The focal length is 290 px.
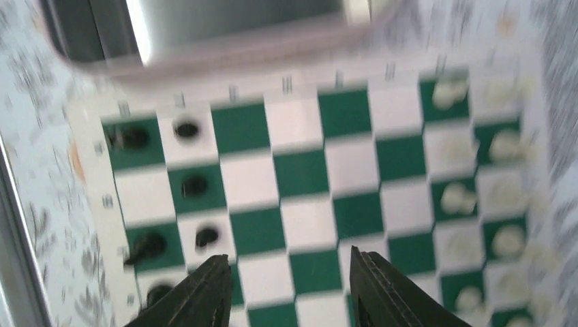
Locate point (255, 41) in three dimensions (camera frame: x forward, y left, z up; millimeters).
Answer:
(198, 24, 85)

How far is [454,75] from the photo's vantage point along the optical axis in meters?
0.208

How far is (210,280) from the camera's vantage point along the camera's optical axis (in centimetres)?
7.6

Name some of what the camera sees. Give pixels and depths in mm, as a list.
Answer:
- board (306, 170): 208 mm

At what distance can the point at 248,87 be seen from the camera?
201 millimetres

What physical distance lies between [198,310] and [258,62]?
168mm

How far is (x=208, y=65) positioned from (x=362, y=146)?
4.74 inches

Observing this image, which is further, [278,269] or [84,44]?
[278,269]

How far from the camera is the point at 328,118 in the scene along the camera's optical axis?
0.675 feet

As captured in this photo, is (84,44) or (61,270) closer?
(84,44)

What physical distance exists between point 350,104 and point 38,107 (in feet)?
0.700

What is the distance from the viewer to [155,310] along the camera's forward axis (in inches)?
2.36

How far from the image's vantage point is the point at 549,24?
210 mm

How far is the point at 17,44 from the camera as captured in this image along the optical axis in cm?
19.2

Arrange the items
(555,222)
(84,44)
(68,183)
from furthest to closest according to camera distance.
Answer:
(555,222)
(68,183)
(84,44)

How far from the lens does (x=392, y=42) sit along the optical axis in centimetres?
20.5

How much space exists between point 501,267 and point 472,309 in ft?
0.131

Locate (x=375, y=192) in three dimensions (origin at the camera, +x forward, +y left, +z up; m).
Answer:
(0.213, -0.062, -0.019)
